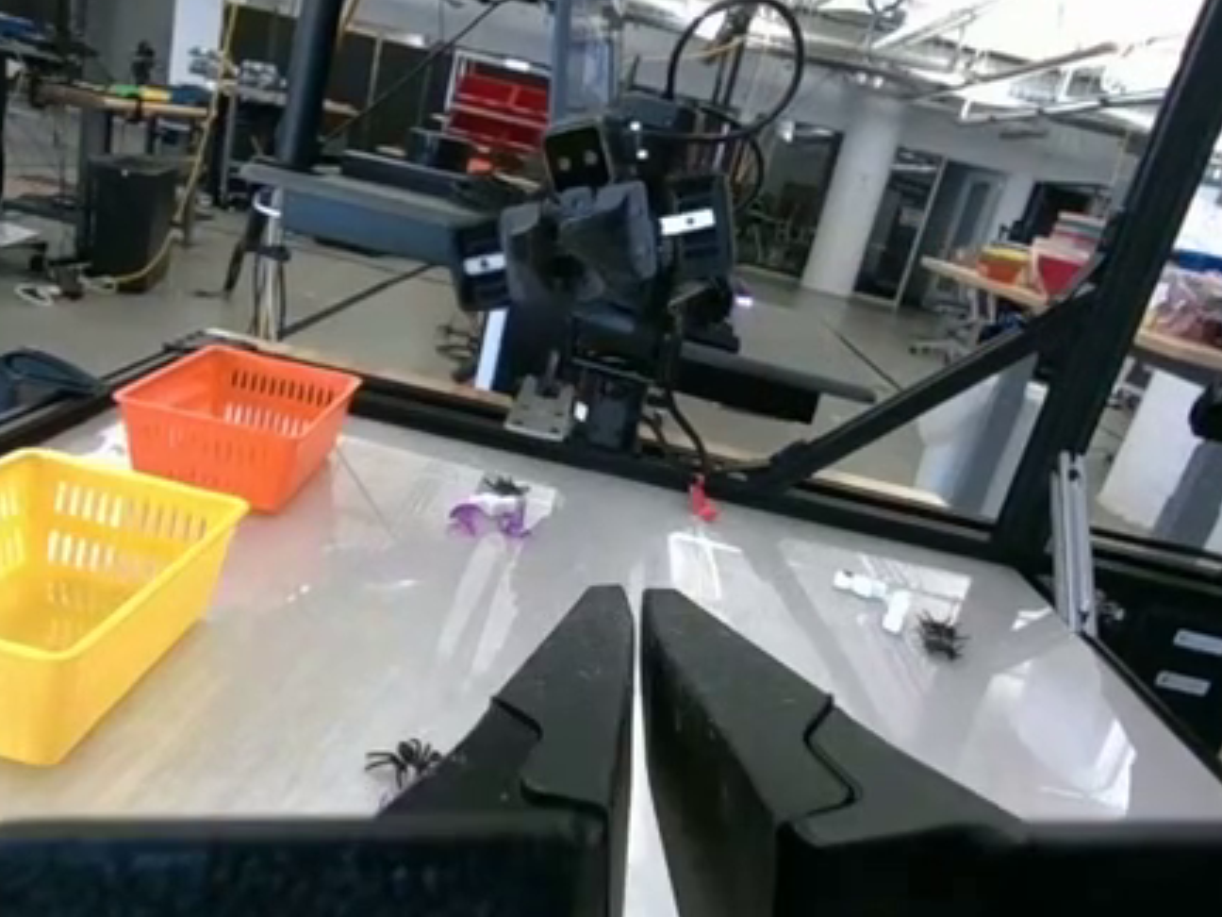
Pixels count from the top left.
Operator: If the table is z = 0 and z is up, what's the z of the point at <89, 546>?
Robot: Approximately 1.7 centimeters
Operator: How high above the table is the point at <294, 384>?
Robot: Approximately 3.5 centimeters
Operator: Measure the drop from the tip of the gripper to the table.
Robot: Approximately 19.4 centimeters
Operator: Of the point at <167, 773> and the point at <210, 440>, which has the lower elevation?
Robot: The point at <167, 773>
